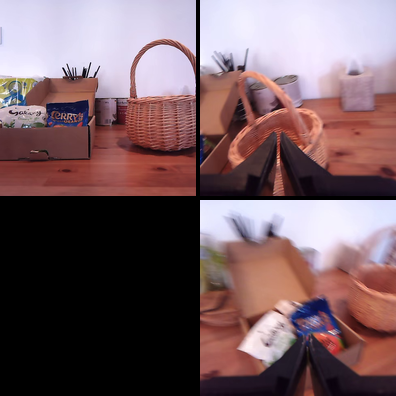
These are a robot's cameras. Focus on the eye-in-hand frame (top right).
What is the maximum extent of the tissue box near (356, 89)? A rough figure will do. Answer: 17 centimetres end to end.
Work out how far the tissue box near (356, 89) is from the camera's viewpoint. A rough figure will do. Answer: 60 centimetres from the camera.
